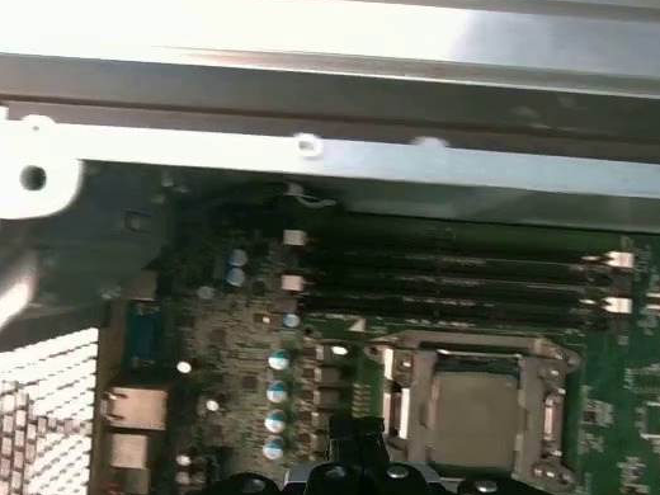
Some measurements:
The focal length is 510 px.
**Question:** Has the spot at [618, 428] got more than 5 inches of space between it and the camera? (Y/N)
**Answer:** Y

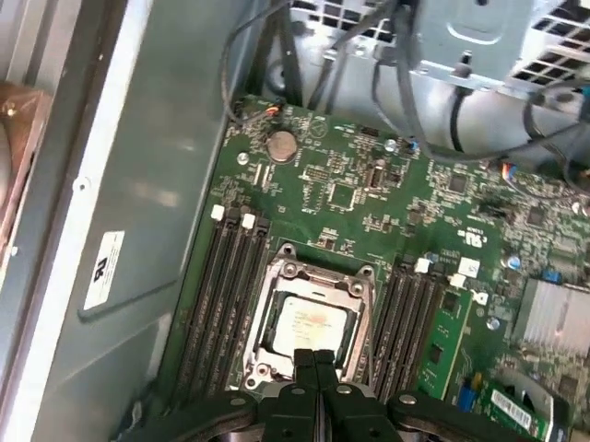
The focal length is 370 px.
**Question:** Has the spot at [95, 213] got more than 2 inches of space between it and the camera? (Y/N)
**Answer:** Y

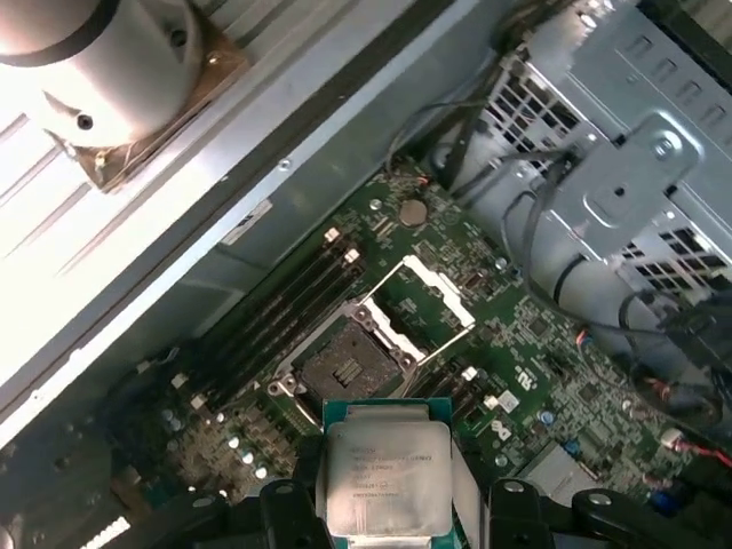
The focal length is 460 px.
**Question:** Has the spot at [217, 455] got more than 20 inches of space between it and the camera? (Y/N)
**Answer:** N

